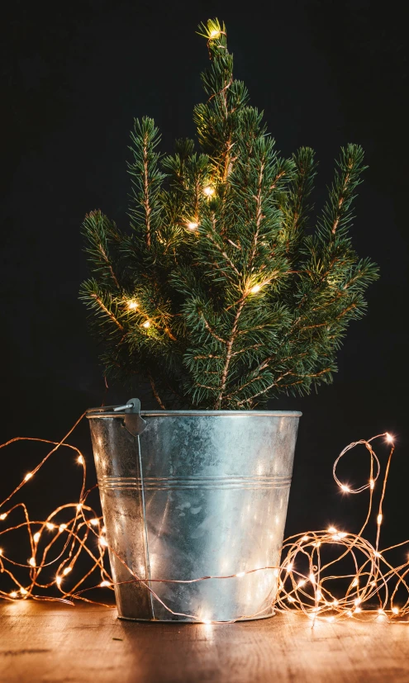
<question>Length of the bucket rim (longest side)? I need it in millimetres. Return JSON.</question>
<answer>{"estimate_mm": 201}</answer>
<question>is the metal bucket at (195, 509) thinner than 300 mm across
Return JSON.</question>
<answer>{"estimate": true}</answer>
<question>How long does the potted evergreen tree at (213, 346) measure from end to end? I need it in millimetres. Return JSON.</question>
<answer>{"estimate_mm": 546}</answer>
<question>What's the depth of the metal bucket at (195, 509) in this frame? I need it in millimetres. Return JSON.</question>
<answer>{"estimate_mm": 1050}</answer>
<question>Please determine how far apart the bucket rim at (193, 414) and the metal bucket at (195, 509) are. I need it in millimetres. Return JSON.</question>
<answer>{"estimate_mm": 86}</answer>
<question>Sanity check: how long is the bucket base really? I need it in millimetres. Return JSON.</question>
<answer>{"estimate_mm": 149}</answer>
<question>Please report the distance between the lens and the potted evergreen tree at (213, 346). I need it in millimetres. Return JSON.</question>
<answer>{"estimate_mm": 1057}</answer>
